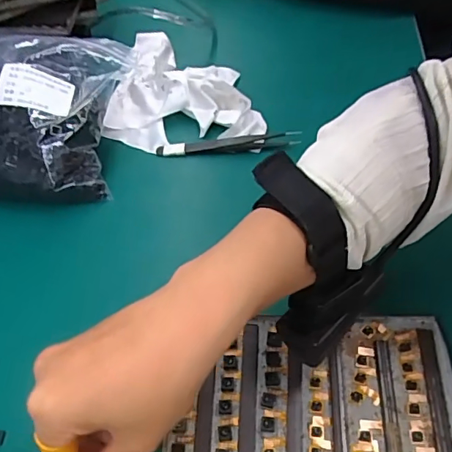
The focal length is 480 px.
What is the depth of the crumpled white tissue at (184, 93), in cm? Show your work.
Edges: (101, 126), (266, 125)
Physical size ≈ 16.5 cm
Size in pixels = sqrt((266 - 101)^2 + (126 - 125)^2) = 165 px
Distance = focal length * physical size / size in pixels = 480 * 16.5 / 165 = 48.0 cm
